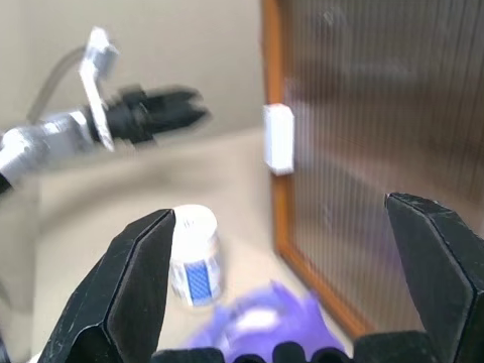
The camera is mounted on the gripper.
distance from the handle located at (278, 138) to the bottle located at (191, 255)?
=> 13.2 cm
I'm about to grab the handle located at (278, 138). How wide is it?
=> 2.8 cm
How long is the handle located at (278, 138) in reality?
=> 6.6 cm
